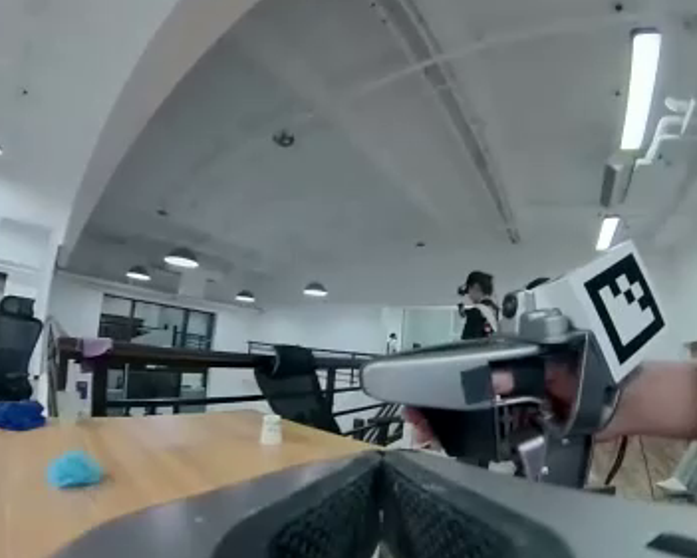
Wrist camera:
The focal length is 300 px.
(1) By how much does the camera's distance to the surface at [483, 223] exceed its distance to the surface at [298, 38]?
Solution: The gap is 264 centimetres.
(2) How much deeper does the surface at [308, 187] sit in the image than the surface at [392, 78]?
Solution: by 243 centimetres
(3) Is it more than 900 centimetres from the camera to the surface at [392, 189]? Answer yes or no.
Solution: No
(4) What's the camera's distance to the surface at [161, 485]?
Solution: It's roughly 54 centimetres from the lens.
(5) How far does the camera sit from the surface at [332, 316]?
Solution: About 685 centimetres.
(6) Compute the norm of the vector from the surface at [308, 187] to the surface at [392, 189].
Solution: About 125 centimetres apart.
